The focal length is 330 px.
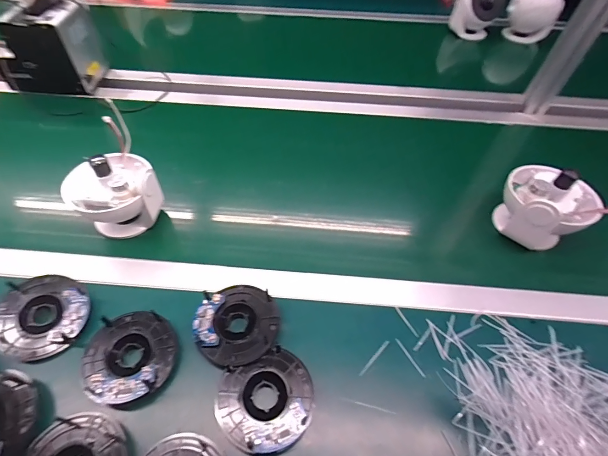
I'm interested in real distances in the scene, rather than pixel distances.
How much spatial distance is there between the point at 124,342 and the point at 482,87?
1.116m

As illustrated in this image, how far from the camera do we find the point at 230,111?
1.075m

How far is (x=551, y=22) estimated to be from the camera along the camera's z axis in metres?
0.975

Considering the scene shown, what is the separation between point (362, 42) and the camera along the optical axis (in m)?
1.338

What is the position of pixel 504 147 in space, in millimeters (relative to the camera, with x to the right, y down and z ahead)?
(467, -191, 815)

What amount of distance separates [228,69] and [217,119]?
2.174ft

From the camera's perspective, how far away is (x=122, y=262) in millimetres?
487

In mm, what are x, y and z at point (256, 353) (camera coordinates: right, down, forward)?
(-55, 141, 375)

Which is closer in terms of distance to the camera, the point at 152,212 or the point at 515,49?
the point at 152,212

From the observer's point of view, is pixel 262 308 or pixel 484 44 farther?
pixel 484 44

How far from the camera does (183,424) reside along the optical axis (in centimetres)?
35.8

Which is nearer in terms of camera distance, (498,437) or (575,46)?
(498,437)

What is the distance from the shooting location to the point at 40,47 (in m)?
0.654

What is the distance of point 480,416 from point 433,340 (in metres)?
0.088

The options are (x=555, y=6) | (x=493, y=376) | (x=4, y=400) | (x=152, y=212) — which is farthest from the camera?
(x=555, y=6)

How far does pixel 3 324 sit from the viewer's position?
1.222 ft

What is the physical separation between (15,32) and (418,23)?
43.82 inches

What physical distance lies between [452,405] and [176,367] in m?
0.317

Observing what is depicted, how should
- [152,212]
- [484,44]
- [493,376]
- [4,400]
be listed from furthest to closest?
[484,44]
[152,212]
[493,376]
[4,400]

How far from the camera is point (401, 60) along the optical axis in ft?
4.057

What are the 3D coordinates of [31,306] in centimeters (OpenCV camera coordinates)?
(-33.7, 9.6, 39.4)

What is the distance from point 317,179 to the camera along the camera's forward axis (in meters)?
1.209

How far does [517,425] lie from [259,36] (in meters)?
1.576
